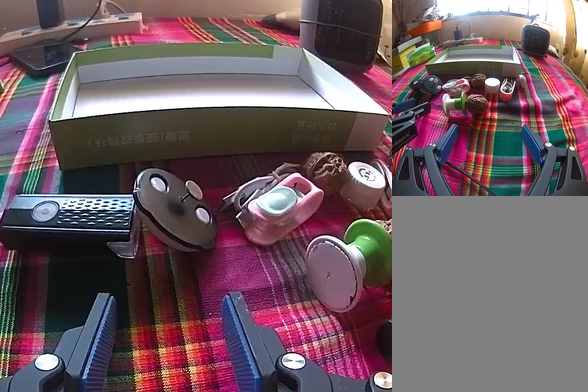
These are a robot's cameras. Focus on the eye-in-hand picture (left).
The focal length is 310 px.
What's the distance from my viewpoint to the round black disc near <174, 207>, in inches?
Depth: 5.4 inches.
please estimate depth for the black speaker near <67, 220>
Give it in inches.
It's 5.0 inches away.
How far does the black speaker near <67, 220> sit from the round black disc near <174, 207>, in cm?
My estimate is 4.7 centimeters.
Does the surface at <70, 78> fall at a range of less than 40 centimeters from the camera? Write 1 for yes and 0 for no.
1
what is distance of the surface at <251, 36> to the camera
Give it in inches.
I'd say 18.9 inches.
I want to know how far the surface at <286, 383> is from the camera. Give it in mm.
Approximately 69 millimeters.
